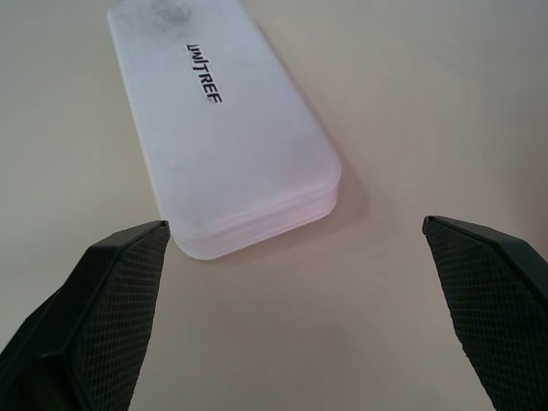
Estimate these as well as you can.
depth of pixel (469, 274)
around 8.1 centimetres
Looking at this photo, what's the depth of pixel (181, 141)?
around 15.2 centimetres
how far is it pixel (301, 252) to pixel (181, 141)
around 6.6 centimetres
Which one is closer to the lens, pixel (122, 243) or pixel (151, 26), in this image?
pixel (122, 243)
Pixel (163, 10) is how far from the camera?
around 19.7 centimetres
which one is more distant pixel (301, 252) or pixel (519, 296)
pixel (301, 252)
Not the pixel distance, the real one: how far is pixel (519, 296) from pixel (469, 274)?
around 1.5 centimetres
